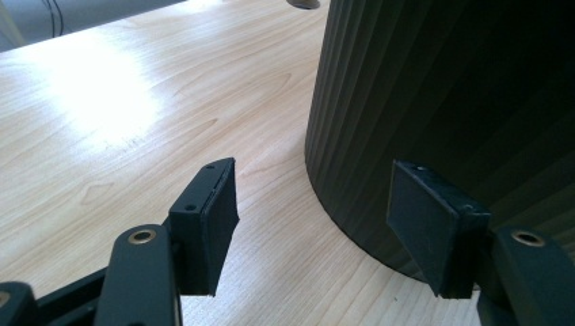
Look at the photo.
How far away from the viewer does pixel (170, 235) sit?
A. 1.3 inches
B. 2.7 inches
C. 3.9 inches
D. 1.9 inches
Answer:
B. 2.7 inches
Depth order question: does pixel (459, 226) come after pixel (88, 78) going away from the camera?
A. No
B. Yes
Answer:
A. No
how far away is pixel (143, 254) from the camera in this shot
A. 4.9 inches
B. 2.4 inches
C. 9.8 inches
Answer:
B. 2.4 inches
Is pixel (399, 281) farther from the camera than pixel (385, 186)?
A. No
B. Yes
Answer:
B. Yes
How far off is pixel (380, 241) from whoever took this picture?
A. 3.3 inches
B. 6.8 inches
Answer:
B. 6.8 inches
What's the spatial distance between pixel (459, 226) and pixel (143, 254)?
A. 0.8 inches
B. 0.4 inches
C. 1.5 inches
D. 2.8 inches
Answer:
D. 2.8 inches
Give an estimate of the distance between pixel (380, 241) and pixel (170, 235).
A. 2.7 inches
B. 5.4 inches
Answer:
B. 5.4 inches
